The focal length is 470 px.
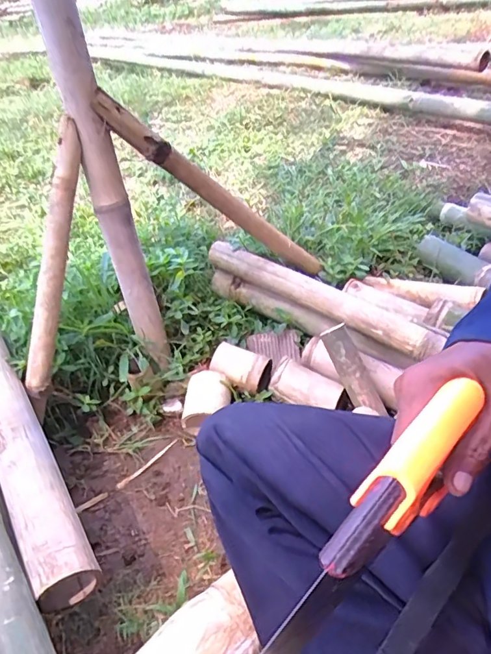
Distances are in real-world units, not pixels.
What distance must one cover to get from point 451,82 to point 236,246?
149.6cm

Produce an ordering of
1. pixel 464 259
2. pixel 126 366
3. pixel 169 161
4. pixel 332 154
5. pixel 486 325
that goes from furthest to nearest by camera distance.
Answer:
1. pixel 332 154
2. pixel 464 259
3. pixel 126 366
4. pixel 169 161
5. pixel 486 325

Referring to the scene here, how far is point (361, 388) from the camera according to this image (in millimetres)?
813

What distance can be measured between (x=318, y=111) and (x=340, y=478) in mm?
1692

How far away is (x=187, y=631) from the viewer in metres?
0.495

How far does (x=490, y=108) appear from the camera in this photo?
151.2cm

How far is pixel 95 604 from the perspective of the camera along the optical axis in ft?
2.108

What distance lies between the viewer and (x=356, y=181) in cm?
138.0

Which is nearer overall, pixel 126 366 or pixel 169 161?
pixel 169 161

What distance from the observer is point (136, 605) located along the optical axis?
24.86 inches

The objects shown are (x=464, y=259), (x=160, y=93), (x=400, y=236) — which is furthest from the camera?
(x=160, y=93)

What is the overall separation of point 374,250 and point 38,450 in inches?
33.30

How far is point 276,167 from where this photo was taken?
1508 millimetres

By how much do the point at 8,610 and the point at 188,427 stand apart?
1.333 feet

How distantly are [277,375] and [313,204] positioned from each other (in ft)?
2.000

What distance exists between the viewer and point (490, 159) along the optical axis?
1.461m

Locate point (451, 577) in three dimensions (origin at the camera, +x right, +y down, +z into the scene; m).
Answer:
(0.163, 0.198, 0.373)

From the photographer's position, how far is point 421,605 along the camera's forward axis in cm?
39.6

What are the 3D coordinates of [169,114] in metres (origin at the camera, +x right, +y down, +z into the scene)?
(-0.304, -0.854, 1.899)

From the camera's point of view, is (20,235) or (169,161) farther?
(20,235)

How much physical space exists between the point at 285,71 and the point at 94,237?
1442mm

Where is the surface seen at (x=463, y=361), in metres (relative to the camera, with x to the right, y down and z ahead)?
(0.147, 0.023, 0.320)

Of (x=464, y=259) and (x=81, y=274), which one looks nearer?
(x=81, y=274)
